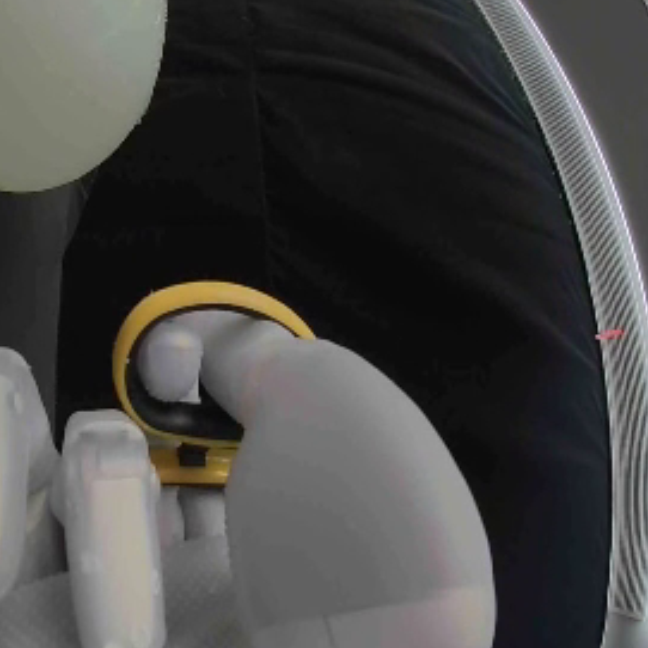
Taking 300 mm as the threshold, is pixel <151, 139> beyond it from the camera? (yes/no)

yes

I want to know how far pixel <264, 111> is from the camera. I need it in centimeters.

I'd estimate 82.9 cm.

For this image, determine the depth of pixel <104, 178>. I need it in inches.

Estimated at 24.4 in.

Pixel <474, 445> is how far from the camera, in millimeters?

Roughly 813 mm from the viewpoint.

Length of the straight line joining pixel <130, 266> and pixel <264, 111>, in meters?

It's about 0.503 m.

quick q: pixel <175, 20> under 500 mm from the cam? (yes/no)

no

